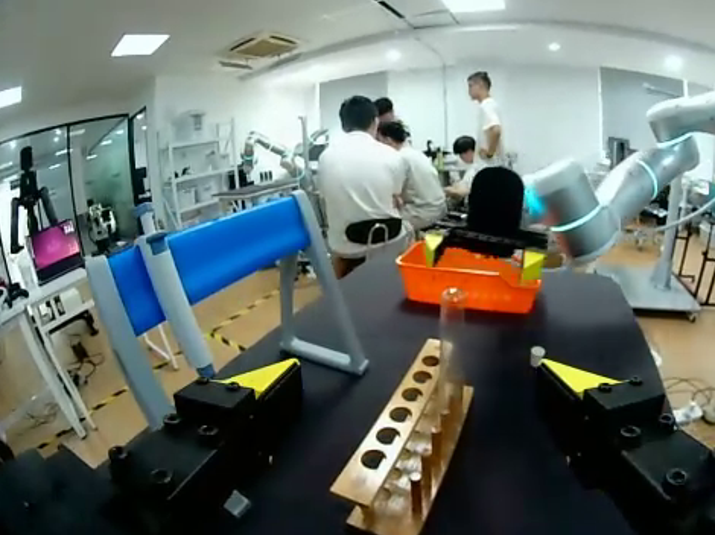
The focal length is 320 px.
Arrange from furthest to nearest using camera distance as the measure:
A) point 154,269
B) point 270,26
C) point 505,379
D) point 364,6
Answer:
point 270,26
point 364,6
point 505,379
point 154,269

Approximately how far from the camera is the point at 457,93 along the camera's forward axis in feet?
15.302

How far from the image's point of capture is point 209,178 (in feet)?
14.708

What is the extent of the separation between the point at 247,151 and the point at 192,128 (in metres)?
2.113

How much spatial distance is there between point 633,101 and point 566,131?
4.570ft

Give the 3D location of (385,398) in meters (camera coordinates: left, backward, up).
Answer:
(-0.034, -0.425, -0.184)

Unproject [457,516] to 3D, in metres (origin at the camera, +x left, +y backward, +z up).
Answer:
(-0.084, -0.241, -0.252)

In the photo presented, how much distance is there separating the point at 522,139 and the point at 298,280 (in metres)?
4.115

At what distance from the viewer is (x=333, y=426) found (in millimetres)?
386

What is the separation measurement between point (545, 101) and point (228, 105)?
5.170 meters

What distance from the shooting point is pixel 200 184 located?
4338 millimetres

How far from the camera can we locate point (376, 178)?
5.509 feet

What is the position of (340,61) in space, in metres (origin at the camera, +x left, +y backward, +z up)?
(0.409, -4.340, 3.199)

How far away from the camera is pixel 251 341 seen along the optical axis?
1968 millimetres

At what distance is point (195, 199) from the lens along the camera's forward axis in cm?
423.3

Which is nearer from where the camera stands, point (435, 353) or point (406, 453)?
point (406, 453)

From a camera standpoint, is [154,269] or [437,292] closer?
[154,269]

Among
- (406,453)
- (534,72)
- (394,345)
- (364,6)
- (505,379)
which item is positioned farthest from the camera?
(534,72)

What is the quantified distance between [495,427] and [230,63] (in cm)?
500.4

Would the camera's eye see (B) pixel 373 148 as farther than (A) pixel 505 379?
Yes

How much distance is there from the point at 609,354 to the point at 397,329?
385 millimetres

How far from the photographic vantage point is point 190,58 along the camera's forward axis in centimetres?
321.2

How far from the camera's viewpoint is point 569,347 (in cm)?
45.0
